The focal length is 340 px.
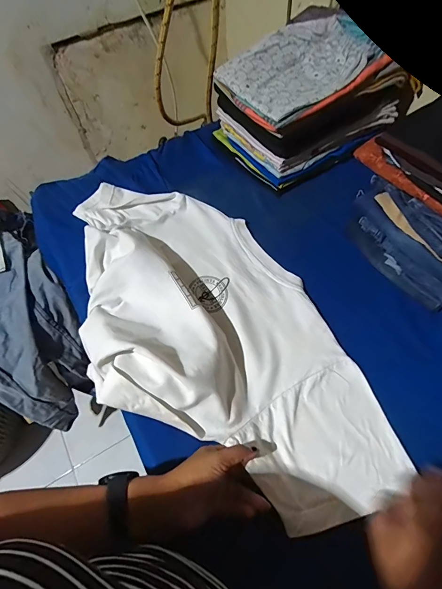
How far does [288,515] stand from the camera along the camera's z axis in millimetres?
400

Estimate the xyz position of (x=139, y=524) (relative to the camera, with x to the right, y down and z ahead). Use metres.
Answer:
(-0.084, 0.237, 0.348)

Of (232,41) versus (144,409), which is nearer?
(144,409)

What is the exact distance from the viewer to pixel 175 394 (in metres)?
0.433

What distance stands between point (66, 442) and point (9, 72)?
122.8 cm

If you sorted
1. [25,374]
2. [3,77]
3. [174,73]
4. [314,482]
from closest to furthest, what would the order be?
1. [314,482]
2. [25,374]
3. [3,77]
4. [174,73]

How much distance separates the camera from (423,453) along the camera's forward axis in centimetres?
50.7

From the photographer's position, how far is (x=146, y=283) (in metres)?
0.546

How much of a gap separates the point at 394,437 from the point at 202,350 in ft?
0.909

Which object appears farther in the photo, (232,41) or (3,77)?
(232,41)

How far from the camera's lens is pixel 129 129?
4.346ft

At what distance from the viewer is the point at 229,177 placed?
2.537 feet

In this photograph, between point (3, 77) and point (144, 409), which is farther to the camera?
point (3, 77)

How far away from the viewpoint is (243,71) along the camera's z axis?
681 mm

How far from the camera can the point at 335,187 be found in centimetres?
65.7

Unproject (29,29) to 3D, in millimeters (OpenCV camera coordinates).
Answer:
(-509, -705, 899)

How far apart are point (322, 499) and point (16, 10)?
3.958 feet

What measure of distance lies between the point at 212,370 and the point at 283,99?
0.510m

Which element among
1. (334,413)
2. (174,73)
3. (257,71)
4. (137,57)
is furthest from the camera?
(174,73)

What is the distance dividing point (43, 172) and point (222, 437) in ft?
4.311

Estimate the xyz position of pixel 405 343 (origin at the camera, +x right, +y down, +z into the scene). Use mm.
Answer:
(313, 84, 576)

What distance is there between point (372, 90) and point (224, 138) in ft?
1.050

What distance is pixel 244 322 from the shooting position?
55.3 centimetres
